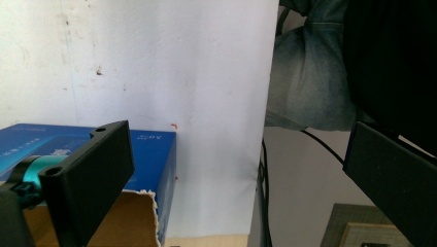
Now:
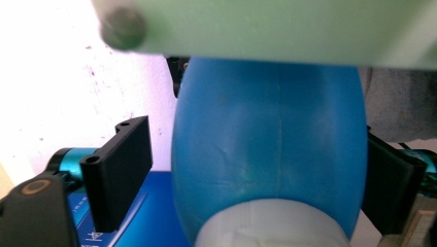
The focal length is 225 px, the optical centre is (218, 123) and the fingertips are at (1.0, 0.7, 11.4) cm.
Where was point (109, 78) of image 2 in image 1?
[83, 30]
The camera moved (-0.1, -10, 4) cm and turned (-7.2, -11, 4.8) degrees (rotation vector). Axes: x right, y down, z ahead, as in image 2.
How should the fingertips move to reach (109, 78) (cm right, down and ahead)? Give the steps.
In image 1: (83, 30)
Lens distortion: small
Without the rotation = (83, 30) rotated by (7.2, 11, -4.8) degrees = (123, 15)
Shift in y = 15 − 78 = -63 px
Pixels from centre = 15 − 123 = -108 px
Depth = (focal length × move down − pixels from centre × move ahead) / shift = (225 × (-10) − (-108) × 4) / (-63) = (-2250 − (-432)) / (-63) = -1818 / (-63) = 28.9 cm
Right of the camera = (x − centre x) × depth / focal length = (109 − 218) × 28.9 / 225 = -14.0 cm
Down from the camera = (y − centre y) × depth / focal length = (78 − 123) × 28.9 / 225 = -5.8 cm
From the fingertips = (right, down, depth) − fingertips = (-14.0, -5.8, 28.9) − (1.0, 0.7, 11.4) = (-15.0, -6.5, 17.5) cm
Between the fingers? no
